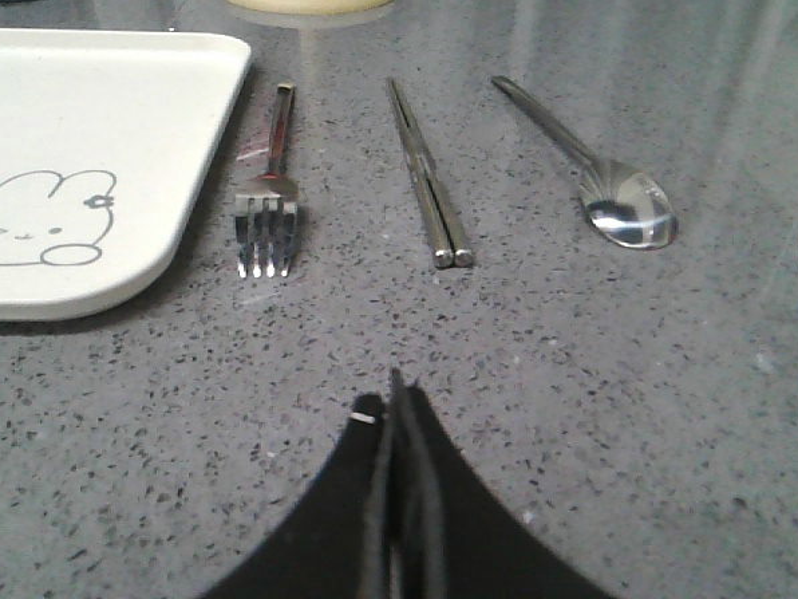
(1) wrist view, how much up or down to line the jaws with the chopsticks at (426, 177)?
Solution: 0.4 centimeters up
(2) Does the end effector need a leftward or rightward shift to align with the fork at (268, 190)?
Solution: left
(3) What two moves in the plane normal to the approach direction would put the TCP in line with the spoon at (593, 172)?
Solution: 8.9 centimeters right; 0.6 centimeters up
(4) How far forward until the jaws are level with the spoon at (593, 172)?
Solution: 18.9 centimeters
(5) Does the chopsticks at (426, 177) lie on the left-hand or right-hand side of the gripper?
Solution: right
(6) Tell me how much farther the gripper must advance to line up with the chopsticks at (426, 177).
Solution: 18.5 centimeters
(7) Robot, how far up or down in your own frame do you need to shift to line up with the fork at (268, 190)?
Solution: 0.9 centimeters up
